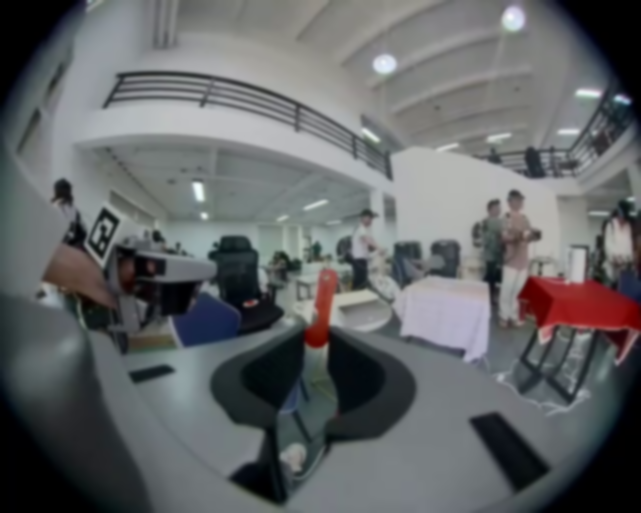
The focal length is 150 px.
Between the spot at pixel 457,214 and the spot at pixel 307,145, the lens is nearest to the spot at pixel 307,145.
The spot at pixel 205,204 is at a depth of 12.8 ft.
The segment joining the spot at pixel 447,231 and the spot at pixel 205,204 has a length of 21.4 ft.
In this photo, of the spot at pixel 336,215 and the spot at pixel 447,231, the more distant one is the spot at pixel 336,215.
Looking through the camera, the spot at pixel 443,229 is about 9.4 ft away.
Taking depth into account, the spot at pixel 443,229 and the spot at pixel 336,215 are 13.0 ft apart.
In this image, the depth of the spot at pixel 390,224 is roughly 19.2 ft.
